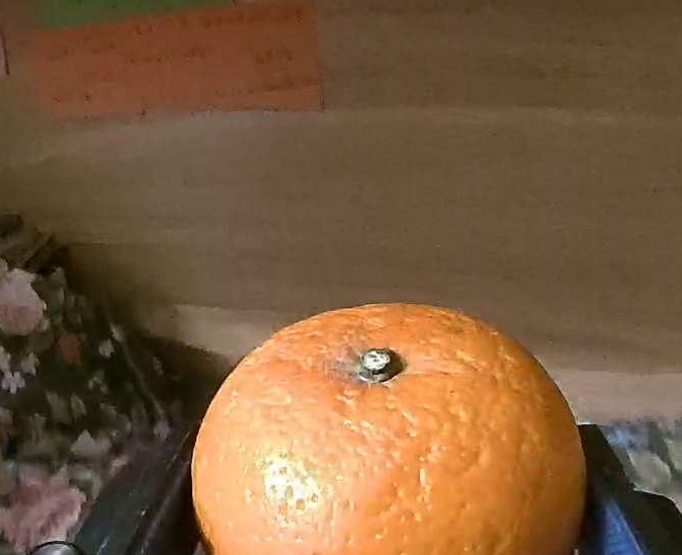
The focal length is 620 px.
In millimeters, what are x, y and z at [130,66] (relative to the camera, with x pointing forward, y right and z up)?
(361, -134, 132)

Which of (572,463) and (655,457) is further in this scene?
(655,457)

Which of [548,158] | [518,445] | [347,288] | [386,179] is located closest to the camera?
[518,445]

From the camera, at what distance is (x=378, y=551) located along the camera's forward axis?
0.075m

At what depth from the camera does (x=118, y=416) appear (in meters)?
0.397

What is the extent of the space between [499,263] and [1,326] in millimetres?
315

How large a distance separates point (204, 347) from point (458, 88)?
25.1 cm

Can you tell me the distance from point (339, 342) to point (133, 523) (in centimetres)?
4.3

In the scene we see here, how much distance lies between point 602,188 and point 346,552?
29.4 centimetres

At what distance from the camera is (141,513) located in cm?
8.7

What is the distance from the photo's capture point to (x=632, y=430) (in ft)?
1.150

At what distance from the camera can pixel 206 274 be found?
41.3 cm

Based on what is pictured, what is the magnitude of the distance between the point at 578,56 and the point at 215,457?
28.3cm

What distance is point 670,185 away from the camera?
0.305 m

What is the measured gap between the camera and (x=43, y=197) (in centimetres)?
42.6

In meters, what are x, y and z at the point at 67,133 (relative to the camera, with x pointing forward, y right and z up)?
(0.396, -0.191, 0.099)

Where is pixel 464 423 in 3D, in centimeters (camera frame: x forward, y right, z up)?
(8.3, 1.7, -2.0)

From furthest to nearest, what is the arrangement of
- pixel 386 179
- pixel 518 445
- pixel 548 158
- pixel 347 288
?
pixel 347 288 → pixel 386 179 → pixel 548 158 → pixel 518 445

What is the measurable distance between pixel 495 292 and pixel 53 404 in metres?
0.292

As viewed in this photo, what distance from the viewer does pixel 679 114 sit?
288 millimetres

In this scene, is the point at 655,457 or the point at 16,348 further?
the point at 16,348

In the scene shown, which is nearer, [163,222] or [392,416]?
[392,416]

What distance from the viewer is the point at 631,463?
0.327 m
